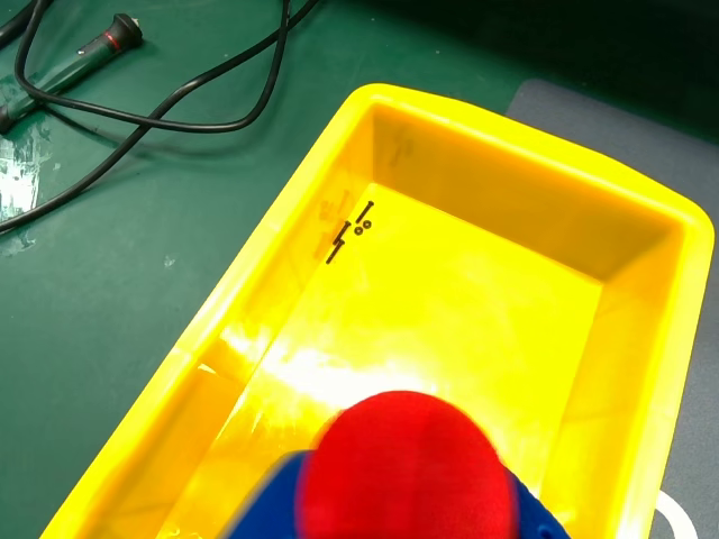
**Question:** So how far is point <656, 23> from the yellow bin located at <271, 240>? Measure in inches. Tell me briefly.
**Answer:** Estimated: 11.4 inches.

**Question:** What is the depth value of point <627, 107>? Measure in inches. Tell me briefly.
**Answer:** Roughly 8.7 inches.

**Question:** Please verify whether the lens is less than 2 inches from the yellow bin located at <271, 240>. Answer yes or no.
**Answer:** No

**Question:** In terms of distance from the camera, does point <308, 291> exceed point <643, 52>? Answer yes or no.
**Answer:** No

**Question:** how much further back is point <82, 57> compared to point <360, 124>
Measure in inches. Answer in a sentence.
**Answer:** Point <82, 57> is 2.4 inches farther back.

**Question:** Point <375, 21> — depth? Measure in inches. Tell me briefly.
**Answer:** 10.0 inches or so.

**Question:** Distance, point <627, 107> to point <308, 291>? Measure in inches. Answer in a sentence.
**Answer:** They're about 8.2 inches apart.

**Question:** Checking: how far is point <656, 23> from my camera right now? Measure in inches. Answer in a sentence.
**Answer:** Its depth is about 9.7 inches.

